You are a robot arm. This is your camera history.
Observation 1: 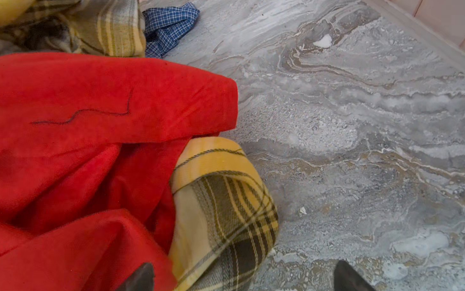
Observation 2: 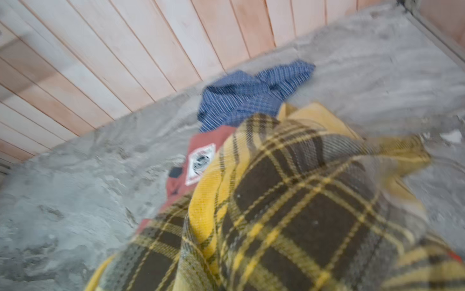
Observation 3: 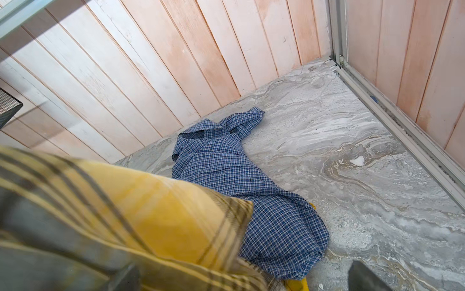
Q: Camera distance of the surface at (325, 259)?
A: Looks like 11.4 in.
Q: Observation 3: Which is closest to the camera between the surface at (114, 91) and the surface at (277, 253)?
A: The surface at (277, 253) is closest.
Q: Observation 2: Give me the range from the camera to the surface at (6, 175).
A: It's roughly 27.1 in from the lens.
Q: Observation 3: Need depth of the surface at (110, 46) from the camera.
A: 20.5 in, roughly.
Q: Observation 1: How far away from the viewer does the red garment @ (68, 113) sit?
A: It's about 4.9 in away.
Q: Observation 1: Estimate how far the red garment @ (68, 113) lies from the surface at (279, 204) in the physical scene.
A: Around 7.0 in.
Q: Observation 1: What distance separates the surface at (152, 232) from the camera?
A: Somewhere near 6.5 in.
